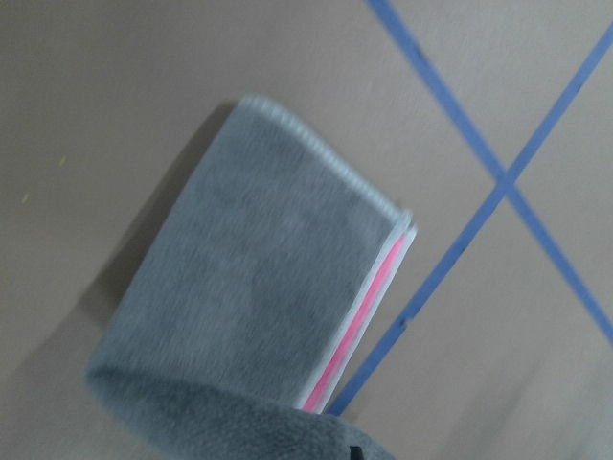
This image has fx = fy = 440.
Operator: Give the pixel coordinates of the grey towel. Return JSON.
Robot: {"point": [250, 278]}
